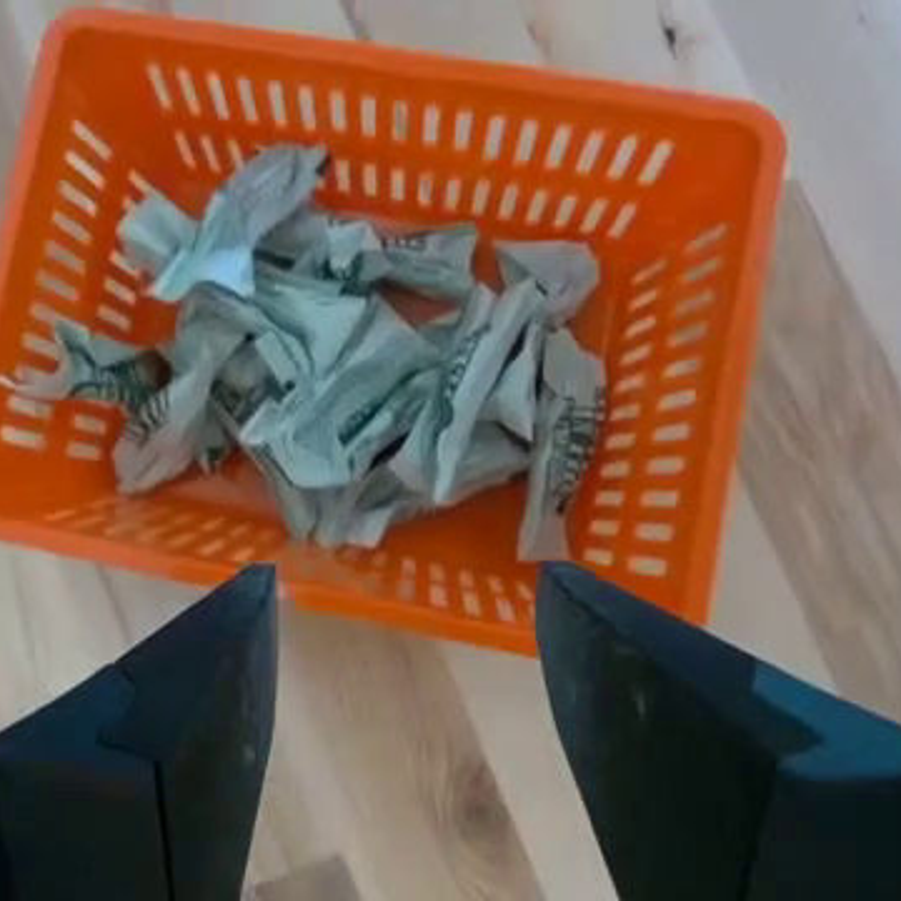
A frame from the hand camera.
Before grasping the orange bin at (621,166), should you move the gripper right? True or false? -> true
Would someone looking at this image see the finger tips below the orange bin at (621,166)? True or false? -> True.
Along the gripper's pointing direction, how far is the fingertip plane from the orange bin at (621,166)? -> 9.2 centimetres more.
